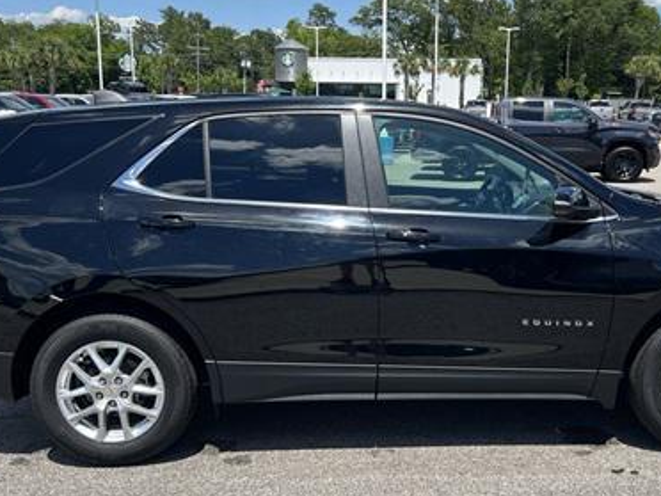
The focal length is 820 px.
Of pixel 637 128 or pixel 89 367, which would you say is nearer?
pixel 89 367

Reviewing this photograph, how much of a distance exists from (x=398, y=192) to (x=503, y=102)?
1579 cm

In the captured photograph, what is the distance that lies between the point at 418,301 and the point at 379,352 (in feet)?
1.03

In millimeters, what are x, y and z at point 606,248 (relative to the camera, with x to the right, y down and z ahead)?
(1332, -1, 3881)

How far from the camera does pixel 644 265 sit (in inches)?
152

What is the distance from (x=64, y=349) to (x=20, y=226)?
0.61 metres

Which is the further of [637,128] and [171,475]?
[637,128]

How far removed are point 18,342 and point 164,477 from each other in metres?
0.95

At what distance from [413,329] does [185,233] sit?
1165 millimetres

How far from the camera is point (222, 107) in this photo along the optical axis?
418cm

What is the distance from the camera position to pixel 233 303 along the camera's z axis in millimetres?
3936

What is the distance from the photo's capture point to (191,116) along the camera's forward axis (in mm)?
4152

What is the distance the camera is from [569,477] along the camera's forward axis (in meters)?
3.80

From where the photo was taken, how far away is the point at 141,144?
4104 mm

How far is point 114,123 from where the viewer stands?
418cm

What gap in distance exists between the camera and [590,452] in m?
4.08

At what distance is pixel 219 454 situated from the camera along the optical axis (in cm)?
422

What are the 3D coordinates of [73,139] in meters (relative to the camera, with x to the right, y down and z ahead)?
(-1.25, -0.53, 4.17)

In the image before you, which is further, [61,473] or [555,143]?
[555,143]

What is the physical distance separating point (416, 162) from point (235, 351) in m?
1.28

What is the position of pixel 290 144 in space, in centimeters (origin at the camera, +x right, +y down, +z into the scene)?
(-19, -50, 407)
